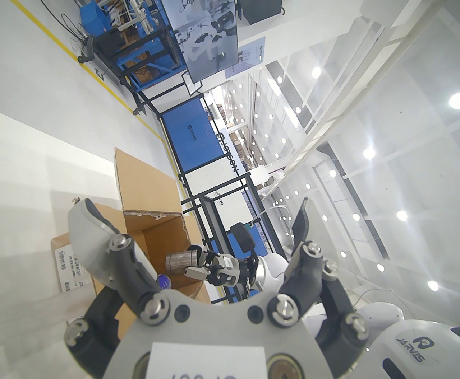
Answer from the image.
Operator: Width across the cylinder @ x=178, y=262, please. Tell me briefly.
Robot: I'd say 42 millimeters.
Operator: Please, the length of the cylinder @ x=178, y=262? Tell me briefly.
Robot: I make the cylinder @ x=178, y=262 about 70 millimeters.
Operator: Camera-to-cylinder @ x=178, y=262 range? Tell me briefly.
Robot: 372 millimeters.
